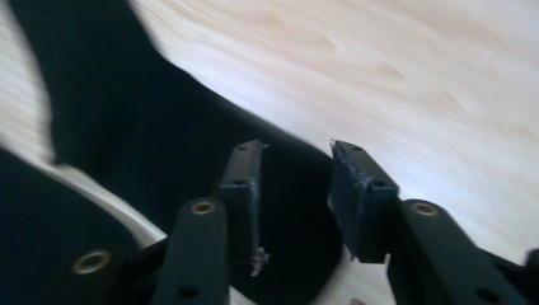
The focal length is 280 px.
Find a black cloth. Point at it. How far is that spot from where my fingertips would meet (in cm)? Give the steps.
Where the fingertips would meet: pixel (290, 168), depth ≈ 11.2 cm
Black cloth: pixel (146, 130), depth ≈ 16.2 cm
Ahead = object depth - fingertip depth = 16.2 - 11.2 = 5.0 cm
Right of the fingertips ≈ -8.1 cm
Down from the fingertips ≈ -1.9 cm
Distance = √(ahead² + right² + down²) = √(5.0² + (-8.1)² + (-1.9)²) = 9.7 cm
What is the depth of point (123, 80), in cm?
17.4
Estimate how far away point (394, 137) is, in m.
0.17
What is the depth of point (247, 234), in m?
0.08
